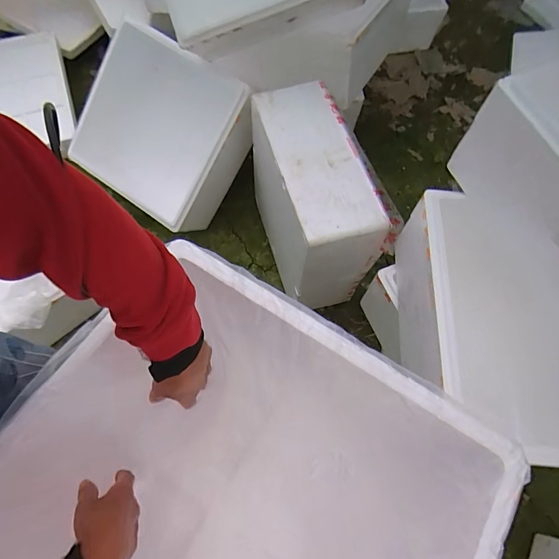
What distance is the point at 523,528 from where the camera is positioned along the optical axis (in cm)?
109.0

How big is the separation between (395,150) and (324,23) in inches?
25.21

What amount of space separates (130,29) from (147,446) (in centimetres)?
124.1

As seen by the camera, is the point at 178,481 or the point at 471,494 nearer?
the point at 471,494

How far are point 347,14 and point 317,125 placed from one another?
0.357 m

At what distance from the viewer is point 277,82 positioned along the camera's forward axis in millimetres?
1211

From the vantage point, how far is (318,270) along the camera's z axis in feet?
3.196

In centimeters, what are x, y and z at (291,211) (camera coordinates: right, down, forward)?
(3.9, -21.9, 126.5)

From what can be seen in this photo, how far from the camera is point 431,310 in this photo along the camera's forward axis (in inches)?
27.55

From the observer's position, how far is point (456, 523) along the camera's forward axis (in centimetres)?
38.3

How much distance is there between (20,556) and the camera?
1.311ft

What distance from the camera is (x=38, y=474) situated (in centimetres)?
43.2

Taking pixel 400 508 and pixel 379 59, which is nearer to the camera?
pixel 400 508

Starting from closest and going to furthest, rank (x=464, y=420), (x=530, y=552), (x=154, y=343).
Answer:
(x=154, y=343)
(x=464, y=420)
(x=530, y=552)

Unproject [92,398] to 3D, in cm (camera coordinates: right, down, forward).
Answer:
(-21.8, 13.9, 45.8)

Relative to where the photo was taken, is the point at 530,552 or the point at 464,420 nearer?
the point at 464,420

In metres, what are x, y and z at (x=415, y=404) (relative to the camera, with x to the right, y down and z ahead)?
(0.142, 0.131, 0.412)

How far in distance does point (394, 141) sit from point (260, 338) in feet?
4.493

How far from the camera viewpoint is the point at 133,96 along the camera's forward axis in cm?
145.7

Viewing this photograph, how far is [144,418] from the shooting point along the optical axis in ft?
1.721

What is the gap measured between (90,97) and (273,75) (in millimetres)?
783

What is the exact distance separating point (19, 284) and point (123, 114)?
0.858 m

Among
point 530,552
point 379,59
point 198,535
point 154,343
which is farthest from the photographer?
point 379,59
